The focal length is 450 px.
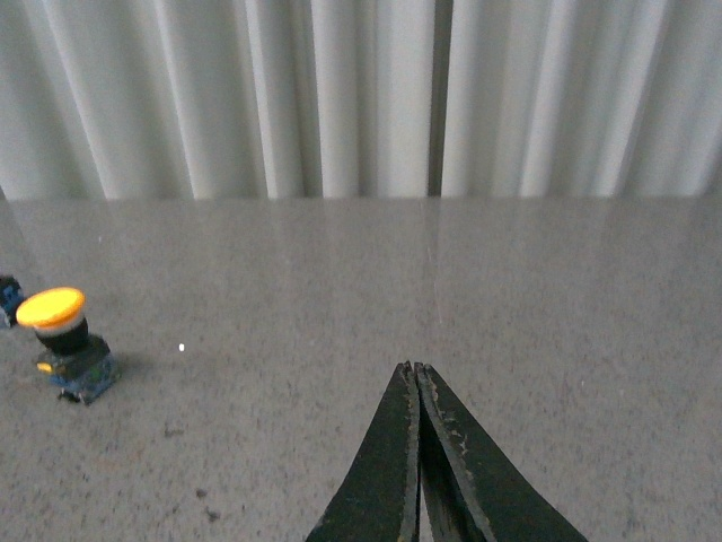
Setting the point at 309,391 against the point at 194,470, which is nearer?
the point at 194,470

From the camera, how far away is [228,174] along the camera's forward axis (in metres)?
0.693

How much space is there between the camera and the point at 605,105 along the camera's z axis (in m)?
0.616

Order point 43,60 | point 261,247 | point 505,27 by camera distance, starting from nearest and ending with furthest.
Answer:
1. point 261,247
2. point 505,27
3. point 43,60

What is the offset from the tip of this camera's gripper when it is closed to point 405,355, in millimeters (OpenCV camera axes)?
(27, 40, 258)

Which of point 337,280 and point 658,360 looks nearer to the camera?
point 658,360

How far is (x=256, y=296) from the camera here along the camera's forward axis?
435mm

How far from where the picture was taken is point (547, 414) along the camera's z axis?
302 millimetres

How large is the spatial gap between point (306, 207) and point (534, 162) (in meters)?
0.330

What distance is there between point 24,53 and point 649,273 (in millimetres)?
841

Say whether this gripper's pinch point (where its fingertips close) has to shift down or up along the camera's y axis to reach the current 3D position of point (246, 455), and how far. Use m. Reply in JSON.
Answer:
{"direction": "down", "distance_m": 0.089}

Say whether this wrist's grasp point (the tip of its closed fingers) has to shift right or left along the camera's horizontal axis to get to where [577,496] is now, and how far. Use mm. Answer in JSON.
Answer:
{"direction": "right", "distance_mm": 114}

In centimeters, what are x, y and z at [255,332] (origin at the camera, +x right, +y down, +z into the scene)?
(-9.1, 4.8, 38.6)

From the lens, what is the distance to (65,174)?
712mm

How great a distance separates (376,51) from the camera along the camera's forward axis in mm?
601

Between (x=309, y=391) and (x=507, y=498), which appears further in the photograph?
(x=309, y=391)

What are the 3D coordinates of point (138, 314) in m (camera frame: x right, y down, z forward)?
(-0.206, 0.035, 0.412)

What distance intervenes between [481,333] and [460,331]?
1.7 cm

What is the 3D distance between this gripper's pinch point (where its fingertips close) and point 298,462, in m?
0.201

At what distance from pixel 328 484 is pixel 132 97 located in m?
0.621

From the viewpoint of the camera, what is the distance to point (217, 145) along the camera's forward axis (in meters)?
0.664

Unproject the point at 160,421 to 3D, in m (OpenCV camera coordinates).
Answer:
(-0.136, 0.099, 0.303)

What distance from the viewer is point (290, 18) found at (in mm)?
583

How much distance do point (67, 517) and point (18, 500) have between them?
35mm

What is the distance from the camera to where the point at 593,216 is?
591 mm

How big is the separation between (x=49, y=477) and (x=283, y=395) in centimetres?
14.7

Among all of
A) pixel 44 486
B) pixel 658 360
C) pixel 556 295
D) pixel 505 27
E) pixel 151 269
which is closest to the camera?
pixel 44 486
